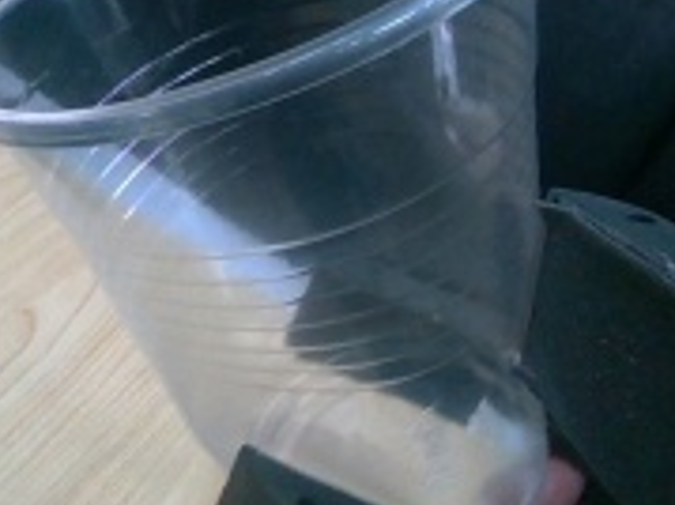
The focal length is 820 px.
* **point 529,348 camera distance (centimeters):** 12.4
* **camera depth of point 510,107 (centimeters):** 9.6
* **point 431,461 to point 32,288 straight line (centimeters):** 26.8
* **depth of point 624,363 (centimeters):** 9.0
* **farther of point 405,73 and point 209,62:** point 209,62
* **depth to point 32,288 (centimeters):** 34.6
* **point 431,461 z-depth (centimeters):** 12.3
